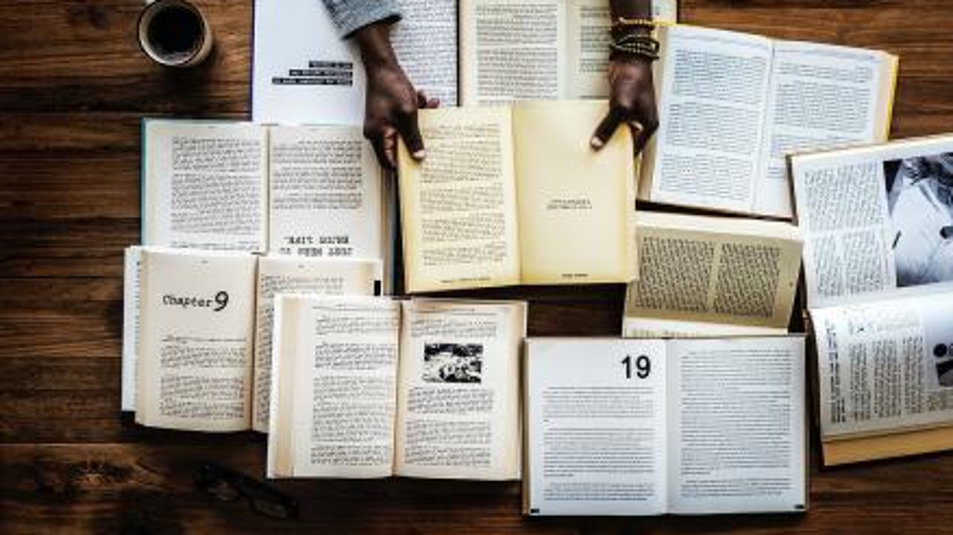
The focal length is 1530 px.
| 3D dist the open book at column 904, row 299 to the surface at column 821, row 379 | 0.4 ft |
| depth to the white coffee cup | 5.6 ft |
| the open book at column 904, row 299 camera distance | 5.7 ft |
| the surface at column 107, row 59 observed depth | 5.7 ft |
